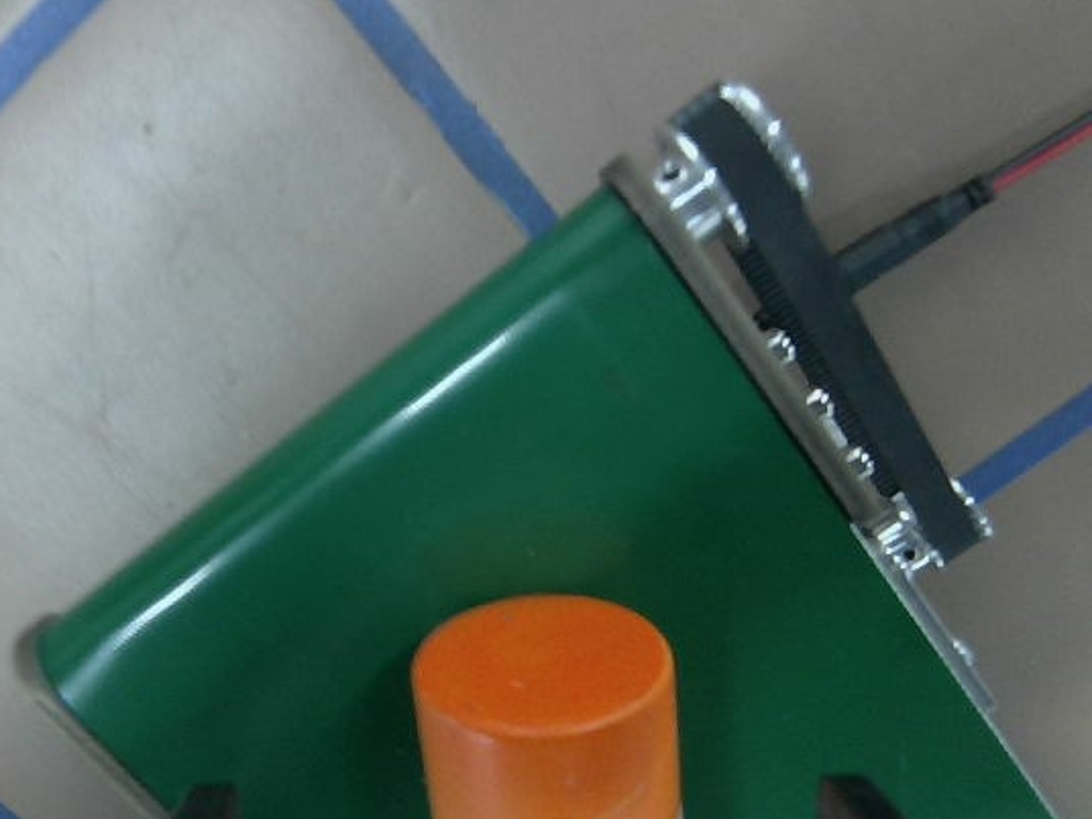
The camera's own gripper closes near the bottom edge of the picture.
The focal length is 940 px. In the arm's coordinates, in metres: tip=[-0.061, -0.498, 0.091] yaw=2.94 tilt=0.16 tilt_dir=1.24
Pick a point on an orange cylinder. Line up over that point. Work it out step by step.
Orange cylinder: pixel (547, 691)
Going straight down, the gripper lands at: (518, 800)
Gap right in the image ≈ 0.005 m
Gap up in the image ≈ 0.018 m
Image right, in the arm's axes = (cos(yaw), sin(yaw)) = (cos(2.94), sin(2.94)) = (-0.980, 0.200)
Image up, in the arm's axes = (-sin(yaw), cos(yaw)) = (-0.200, -0.980)
Move = gap right × image right + gap up × image up = 0.005 × (-0.980, 0.200) + 0.018 × (-0.200, -0.980) = (-0.009, -0.017) m
New position = tip + move = (-0.061, -0.498) + (-0.009, -0.017) = (-0.070, -0.515) m
Distance to move = √((-0.009)² + (-0.017)²) = 0.019 m
Lined up already (within 0.02 m)? 0.019 < 0.02, so yes
